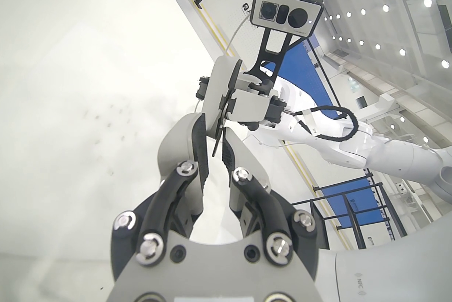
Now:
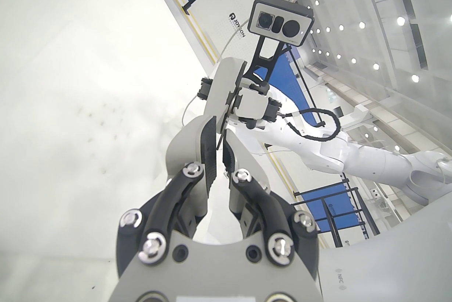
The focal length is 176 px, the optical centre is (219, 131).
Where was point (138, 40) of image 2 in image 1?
[145, 38]
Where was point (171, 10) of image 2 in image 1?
[181, 6]
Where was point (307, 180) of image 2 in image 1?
[328, 175]
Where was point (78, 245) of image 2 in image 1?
[87, 246]
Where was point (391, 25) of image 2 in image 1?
[417, 8]
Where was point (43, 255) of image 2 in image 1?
[52, 257]
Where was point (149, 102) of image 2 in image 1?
[157, 101]
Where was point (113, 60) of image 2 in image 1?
[119, 60]
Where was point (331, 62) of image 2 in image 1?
[353, 49]
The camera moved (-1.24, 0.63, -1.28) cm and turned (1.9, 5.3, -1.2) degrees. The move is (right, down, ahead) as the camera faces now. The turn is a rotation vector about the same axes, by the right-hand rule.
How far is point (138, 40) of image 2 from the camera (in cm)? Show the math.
Match in image 1: (145, 38)
Lens distortion: small
Without the rotation = (145, 38) rotated by (-1.9, -5.3, 1.2) degrees = (129, 40)
Shift in x = 129 - 138 = -9 px, too small to triangulate
Depth by eye ~ 36.9 cm
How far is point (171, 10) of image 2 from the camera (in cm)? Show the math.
Match in image 1: (181, 6)
Lens distortion: small
Without the rotation = (181, 6) rotated by (-1.9, -5.3, 1.2) degrees = (167, 11)
Shift in x = 167 - 171 = -4 px, too small to triangulate
Depth by eye ~ 217.0 cm
